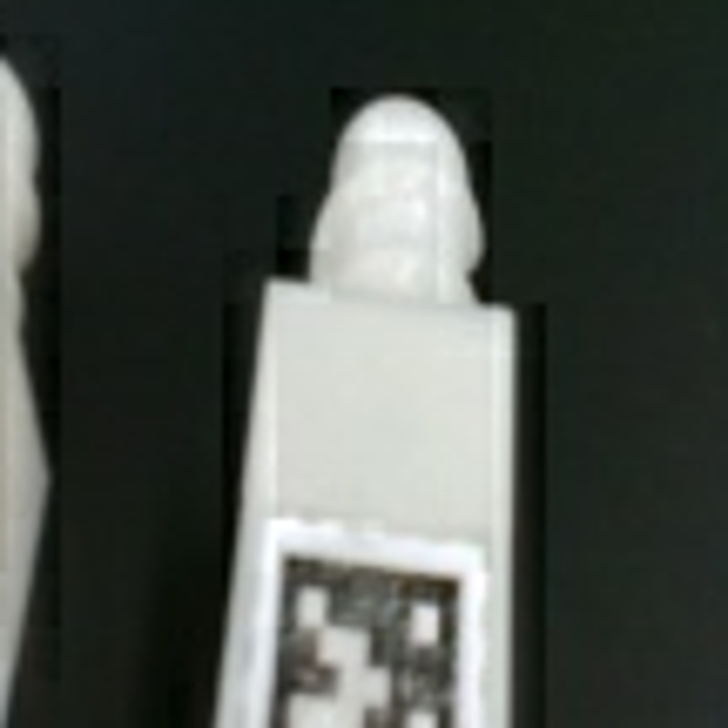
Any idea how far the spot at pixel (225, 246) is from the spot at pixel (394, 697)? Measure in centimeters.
7.4 cm
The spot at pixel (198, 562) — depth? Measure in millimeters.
152 mm
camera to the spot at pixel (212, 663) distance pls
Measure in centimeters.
14.6 cm
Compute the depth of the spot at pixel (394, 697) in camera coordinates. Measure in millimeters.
110 mm
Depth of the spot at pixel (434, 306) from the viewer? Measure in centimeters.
13.2 cm
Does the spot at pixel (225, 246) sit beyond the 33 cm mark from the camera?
nope
